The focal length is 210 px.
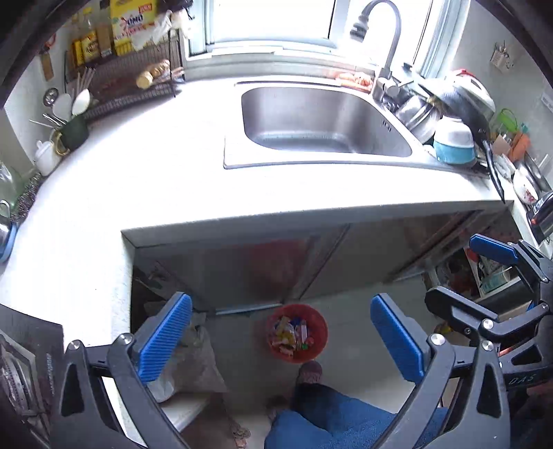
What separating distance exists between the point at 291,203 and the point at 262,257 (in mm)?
170

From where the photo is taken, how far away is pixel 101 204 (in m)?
0.241

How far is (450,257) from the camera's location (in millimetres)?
892

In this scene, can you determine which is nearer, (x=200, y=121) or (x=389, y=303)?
(x=389, y=303)

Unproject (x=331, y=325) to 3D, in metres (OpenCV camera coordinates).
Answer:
(0.242, 0.437, 0.892)

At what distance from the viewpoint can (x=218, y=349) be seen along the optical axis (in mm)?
790

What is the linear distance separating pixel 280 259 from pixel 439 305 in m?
0.358

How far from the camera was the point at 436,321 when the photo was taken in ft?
2.977

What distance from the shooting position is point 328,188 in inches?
11.15

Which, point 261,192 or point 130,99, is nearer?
point 261,192

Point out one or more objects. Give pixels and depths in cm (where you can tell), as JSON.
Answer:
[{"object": "steel sink", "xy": [311, 117], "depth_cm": 60.3}, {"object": "red bin", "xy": [297, 333], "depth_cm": 80.2}, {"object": "white countertop", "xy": [139, 179], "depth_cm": 27.0}, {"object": "faucet", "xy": [397, 36]}]

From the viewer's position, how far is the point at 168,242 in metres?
0.264

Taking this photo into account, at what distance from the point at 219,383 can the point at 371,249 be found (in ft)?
2.322

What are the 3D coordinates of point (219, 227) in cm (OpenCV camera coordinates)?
(-7.4, -0.5, 25.6)

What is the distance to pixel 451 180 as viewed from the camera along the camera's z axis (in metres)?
0.344

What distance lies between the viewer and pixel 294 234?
31.7cm

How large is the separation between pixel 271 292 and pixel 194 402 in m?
0.463

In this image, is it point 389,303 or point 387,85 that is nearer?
point 389,303
